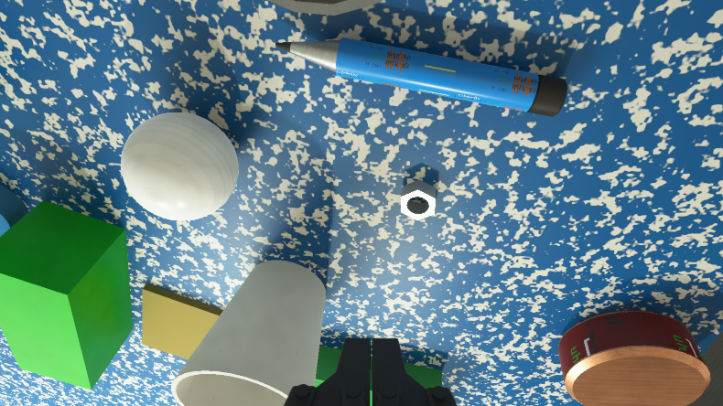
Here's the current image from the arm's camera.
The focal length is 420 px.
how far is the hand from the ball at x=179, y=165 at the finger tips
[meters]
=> Around 0.125m
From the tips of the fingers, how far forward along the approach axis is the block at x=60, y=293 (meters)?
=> Around 0.098m
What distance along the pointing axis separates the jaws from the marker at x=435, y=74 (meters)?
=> Around 0.075m
